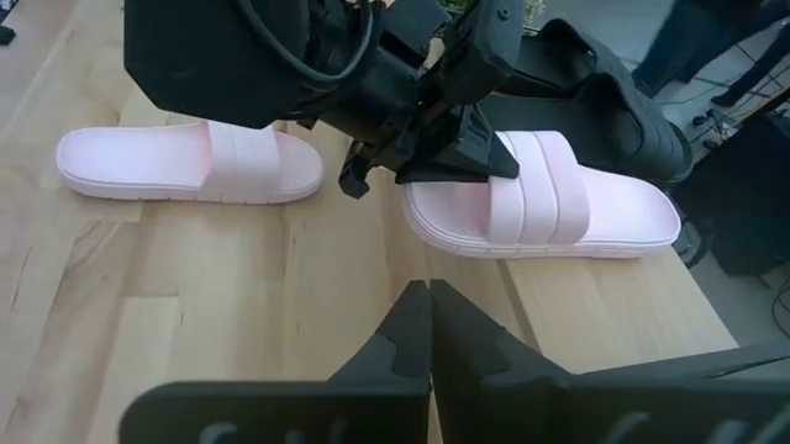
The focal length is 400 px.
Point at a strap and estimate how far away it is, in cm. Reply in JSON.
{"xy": [245, 152], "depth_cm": 40.6}
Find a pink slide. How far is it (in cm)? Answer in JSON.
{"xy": [572, 210], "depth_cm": 26.2}
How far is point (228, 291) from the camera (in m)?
0.38
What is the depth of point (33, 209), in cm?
36.7
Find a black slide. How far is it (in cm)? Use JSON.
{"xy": [563, 56], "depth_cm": 45.5}
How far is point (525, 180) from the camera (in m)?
0.26
